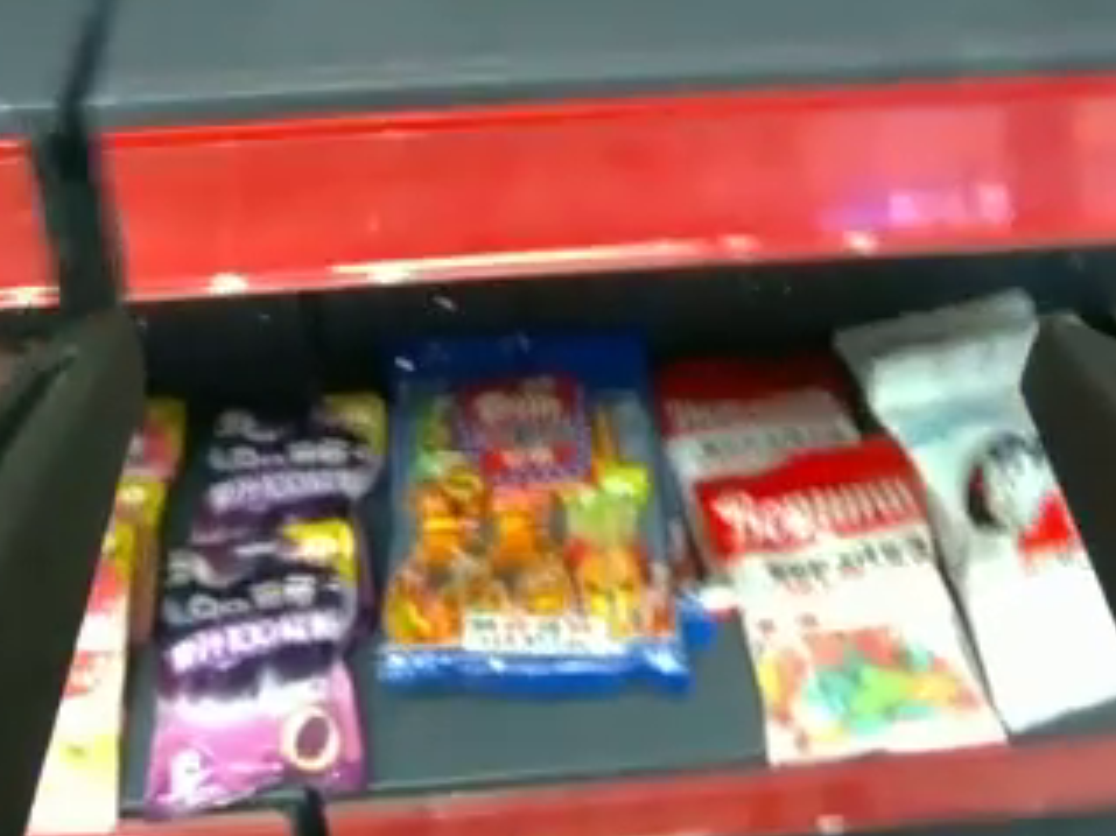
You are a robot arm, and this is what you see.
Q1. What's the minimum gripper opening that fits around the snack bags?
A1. 155 millimeters, roughly.

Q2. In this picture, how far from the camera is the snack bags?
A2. The camera is 628 millimeters from the snack bags.

